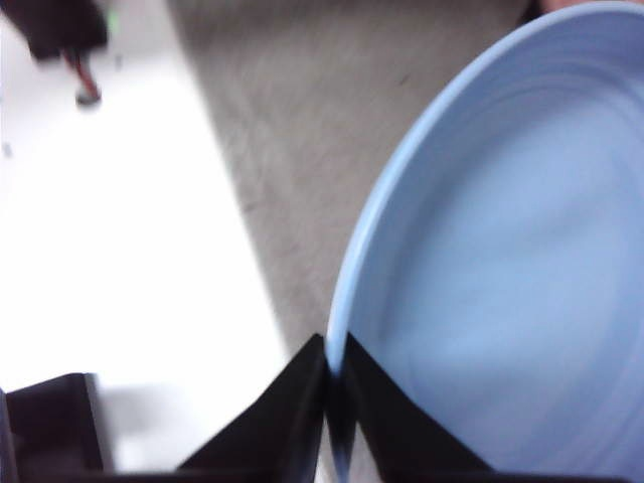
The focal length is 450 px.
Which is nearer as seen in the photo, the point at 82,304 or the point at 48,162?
the point at 82,304

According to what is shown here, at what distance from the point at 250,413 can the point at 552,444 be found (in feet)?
0.406

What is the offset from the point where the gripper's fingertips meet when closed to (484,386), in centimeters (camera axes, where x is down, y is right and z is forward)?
(1.8, 4.9, 2.4)

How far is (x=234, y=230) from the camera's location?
0.323 m

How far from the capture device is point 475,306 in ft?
0.465

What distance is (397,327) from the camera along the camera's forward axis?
0.439ft

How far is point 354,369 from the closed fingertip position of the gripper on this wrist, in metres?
0.026

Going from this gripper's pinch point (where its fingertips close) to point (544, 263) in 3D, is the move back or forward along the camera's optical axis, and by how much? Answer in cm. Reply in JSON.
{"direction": "forward", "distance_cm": 2.4}

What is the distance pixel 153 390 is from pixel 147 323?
0.043 m

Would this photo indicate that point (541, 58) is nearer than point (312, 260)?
Yes

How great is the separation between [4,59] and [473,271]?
402 mm

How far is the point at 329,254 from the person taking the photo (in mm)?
319

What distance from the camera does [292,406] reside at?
0.084 meters

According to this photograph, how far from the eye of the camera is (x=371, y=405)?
8.3 cm

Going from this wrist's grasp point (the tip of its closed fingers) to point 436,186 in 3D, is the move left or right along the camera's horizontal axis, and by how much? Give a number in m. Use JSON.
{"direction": "right", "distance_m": 0.029}

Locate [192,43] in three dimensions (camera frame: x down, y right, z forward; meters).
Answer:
(-0.159, -0.111, 0.369)

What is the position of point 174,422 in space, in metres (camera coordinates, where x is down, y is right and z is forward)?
(0.114, -0.097, 0.285)

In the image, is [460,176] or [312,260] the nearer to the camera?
[460,176]

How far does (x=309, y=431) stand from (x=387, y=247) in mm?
55

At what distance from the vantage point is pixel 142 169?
13.16 inches

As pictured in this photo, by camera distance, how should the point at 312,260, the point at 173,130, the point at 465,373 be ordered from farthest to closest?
the point at 173,130
the point at 312,260
the point at 465,373

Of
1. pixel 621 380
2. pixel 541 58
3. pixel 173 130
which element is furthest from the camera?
pixel 173 130

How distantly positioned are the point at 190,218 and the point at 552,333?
24.9 cm

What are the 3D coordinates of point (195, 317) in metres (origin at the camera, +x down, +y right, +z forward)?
(0.052, -0.090, 0.304)

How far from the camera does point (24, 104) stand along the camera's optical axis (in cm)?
34.7

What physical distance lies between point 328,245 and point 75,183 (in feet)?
0.617

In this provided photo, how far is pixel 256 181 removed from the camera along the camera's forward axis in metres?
0.334
